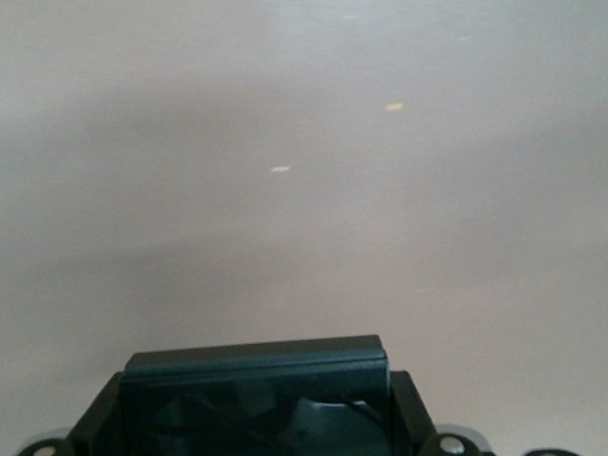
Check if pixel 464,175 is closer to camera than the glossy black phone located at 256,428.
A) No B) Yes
A
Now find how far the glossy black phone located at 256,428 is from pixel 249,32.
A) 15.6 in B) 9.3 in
B
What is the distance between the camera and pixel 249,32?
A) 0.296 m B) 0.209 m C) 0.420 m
A
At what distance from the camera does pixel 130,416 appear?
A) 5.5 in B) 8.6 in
A
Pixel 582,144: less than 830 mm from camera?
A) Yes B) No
A
